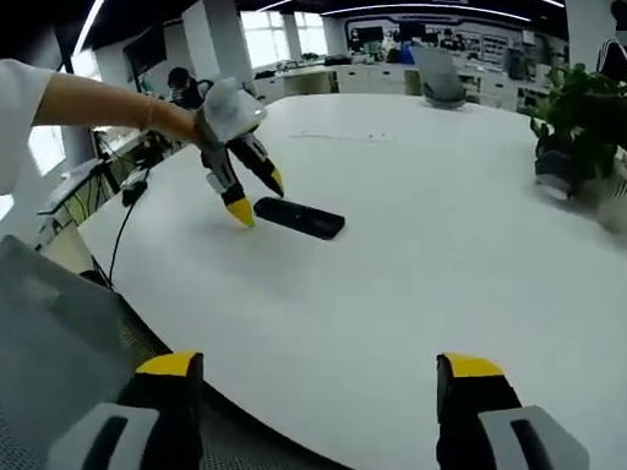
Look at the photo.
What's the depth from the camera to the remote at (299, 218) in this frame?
I'd estimate 37.0 cm.
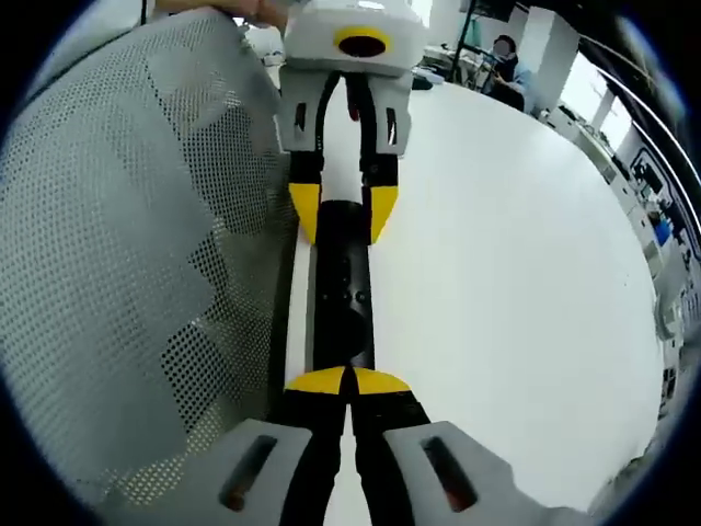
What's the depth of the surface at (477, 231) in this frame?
I'd estimate 21.1 cm.
